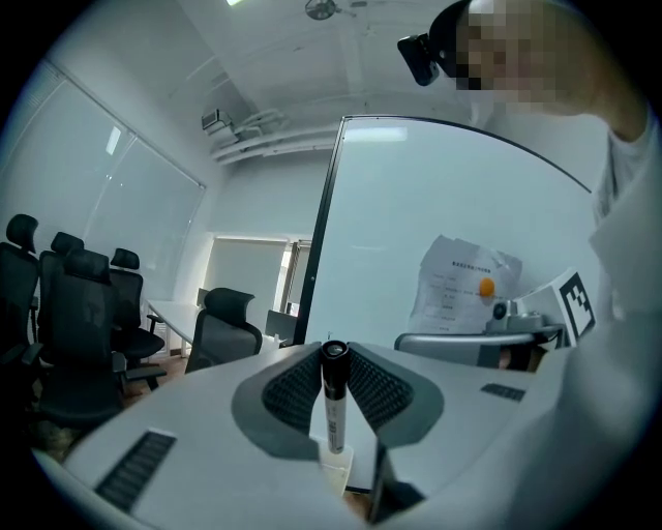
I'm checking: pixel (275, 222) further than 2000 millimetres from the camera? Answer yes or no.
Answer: no
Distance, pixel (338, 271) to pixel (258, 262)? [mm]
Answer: 1660
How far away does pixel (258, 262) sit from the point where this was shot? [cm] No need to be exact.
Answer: 167
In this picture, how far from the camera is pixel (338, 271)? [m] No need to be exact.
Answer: 0.25
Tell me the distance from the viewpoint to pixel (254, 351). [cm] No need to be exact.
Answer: 65
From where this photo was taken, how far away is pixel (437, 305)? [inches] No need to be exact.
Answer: 8
